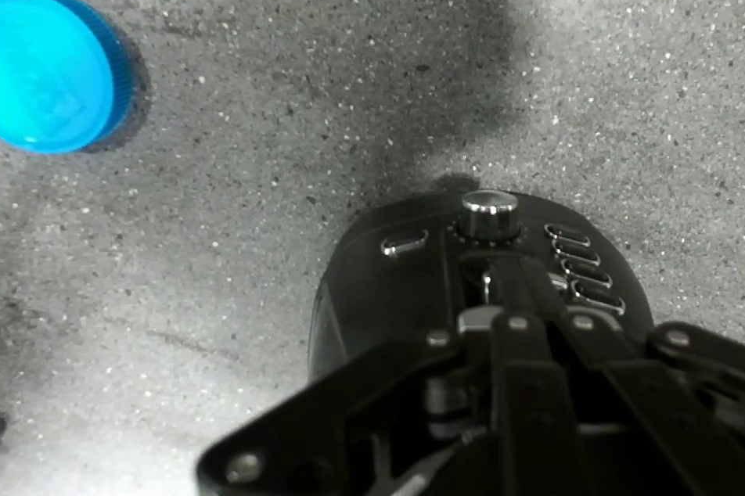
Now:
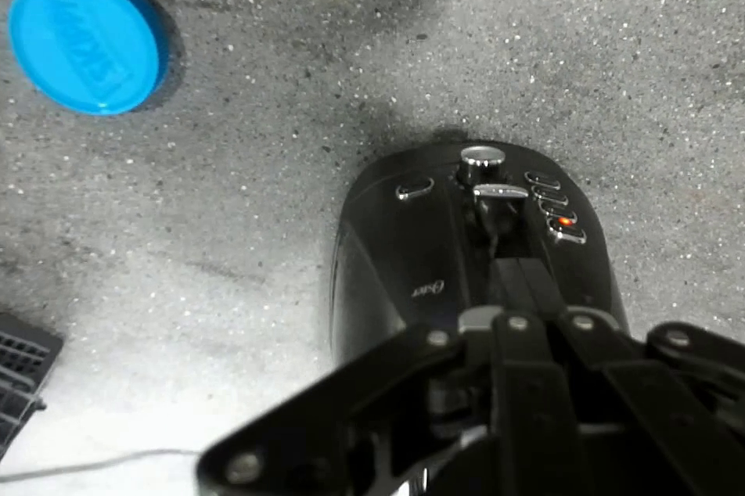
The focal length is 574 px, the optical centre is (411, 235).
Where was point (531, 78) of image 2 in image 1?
[555, 118]
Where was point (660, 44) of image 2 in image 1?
[711, 79]
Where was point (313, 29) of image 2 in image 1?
[296, 58]
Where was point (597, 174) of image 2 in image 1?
[639, 236]
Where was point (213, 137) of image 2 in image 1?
[180, 183]
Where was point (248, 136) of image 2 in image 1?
[221, 183]
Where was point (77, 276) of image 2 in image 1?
[23, 345]
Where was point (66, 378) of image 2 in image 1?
[8, 468]
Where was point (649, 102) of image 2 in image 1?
[701, 148]
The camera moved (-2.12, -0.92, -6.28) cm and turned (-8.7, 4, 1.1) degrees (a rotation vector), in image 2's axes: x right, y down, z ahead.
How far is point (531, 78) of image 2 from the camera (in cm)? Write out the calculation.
Match in image 1: (555, 118)
Lens distortion: small
Corrected for the turn = (555, 118) rotated by (8.7, -4, -1.1) degrees = (515, 24)
Parallax in y = 24 - 78 = -54 px
Pixels from centre = 24 - 235 = -211 px
Depth = (focal length * move down - pixels from centre * move ahead) / parallax = (574 * (-0.92) - (-211) * (-6.28)) / (-54) = (-528.08 - 1325.08) / (-54) = -1853.16 / (-54) = 34.3 cm
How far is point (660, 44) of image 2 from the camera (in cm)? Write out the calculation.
Match in image 1: (711, 79)
Lens distortion: small
Corrected for the turn = (711, 79) rotated by (8.7, -4, -1.1) degrees = (672, -18)
Parallax in y = -18 - 44 = -62 px
Pixels from centre = -18 - 235 = -253 px
Depth = (focal length * move down - pixels from centre * move ahead) / parallax = (574 * (-0.92) - (-253) * (-6.28)) / (-62) = (-528.08 - 1588.84) / (-62) = -2116.92 / (-62) = 34.1 cm
